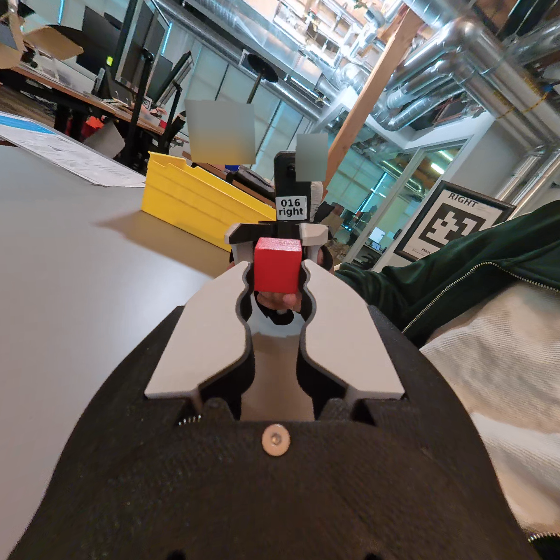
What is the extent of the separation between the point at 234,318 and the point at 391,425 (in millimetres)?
57

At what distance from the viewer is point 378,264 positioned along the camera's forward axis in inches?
125.92

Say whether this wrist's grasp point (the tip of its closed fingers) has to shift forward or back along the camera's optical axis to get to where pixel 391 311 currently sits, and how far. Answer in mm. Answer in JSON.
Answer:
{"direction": "forward", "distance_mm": 261}

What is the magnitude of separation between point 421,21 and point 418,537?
3.628 metres

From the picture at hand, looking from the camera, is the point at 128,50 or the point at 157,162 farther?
the point at 128,50

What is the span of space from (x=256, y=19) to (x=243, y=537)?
5.508 metres

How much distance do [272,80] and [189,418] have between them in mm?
3692

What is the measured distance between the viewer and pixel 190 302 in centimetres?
9.5

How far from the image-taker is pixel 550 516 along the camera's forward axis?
18.0 centimetres

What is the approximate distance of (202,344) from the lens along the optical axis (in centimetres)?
7.7

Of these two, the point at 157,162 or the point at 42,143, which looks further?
the point at 42,143

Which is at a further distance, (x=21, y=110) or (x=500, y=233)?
(x=21, y=110)

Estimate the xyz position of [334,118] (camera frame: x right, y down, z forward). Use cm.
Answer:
(102.3, -304.8, 444.3)

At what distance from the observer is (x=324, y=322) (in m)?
0.085

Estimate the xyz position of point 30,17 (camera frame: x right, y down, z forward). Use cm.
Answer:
(-509.1, -534.0, 478.8)

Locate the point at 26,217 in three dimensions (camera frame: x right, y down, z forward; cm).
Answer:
(-27.5, -6.8, 25.5)

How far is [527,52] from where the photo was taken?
1.866 metres

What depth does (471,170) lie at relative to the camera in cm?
265.7

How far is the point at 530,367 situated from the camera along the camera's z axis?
0.741 ft

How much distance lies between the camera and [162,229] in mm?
411

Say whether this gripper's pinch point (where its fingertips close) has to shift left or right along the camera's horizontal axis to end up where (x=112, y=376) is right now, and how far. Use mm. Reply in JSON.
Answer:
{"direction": "left", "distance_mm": 47}

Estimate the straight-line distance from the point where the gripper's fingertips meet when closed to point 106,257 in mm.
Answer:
230

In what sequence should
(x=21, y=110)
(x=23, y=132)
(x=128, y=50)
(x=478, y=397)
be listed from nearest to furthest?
(x=478, y=397)
(x=23, y=132)
(x=128, y=50)
(x=21, y=110)

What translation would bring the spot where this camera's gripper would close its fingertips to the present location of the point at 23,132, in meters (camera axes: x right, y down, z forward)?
(-0.506, -0.282, 0.321)

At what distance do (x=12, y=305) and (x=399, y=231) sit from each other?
393.8 cm

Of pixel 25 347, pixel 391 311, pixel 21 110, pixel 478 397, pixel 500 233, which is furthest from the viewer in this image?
pixel 21 110

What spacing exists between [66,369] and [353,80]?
446.3 centimetres
